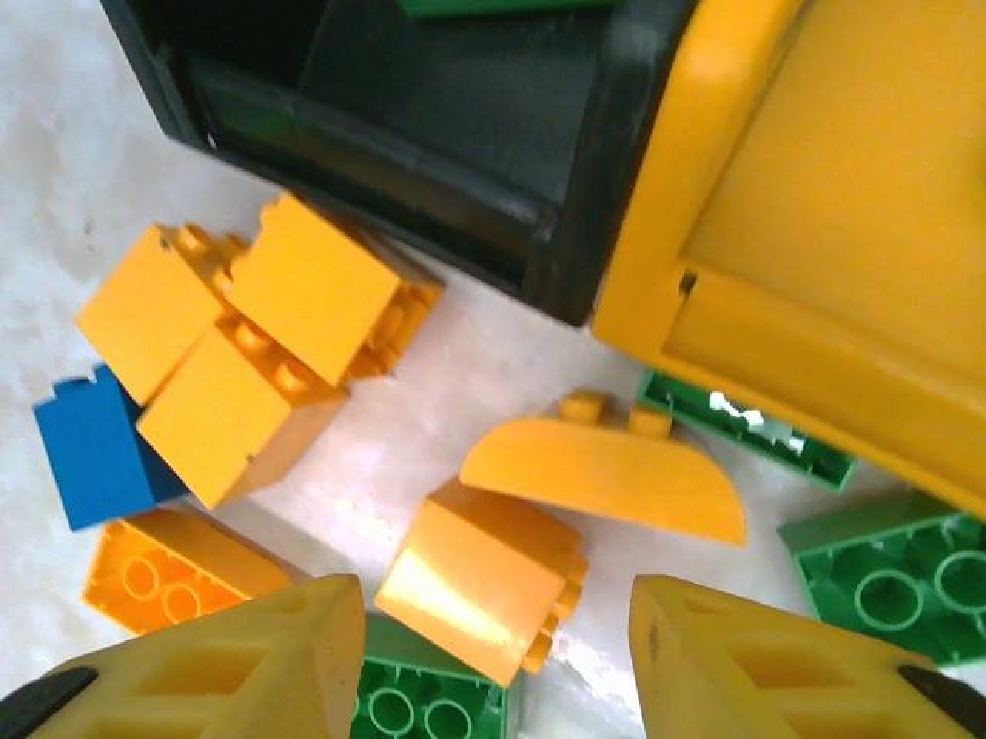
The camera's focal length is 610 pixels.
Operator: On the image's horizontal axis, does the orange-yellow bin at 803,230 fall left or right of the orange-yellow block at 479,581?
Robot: right
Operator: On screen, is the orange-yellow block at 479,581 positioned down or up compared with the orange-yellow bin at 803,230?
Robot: down
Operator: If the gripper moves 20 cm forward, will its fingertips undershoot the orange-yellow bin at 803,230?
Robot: nope
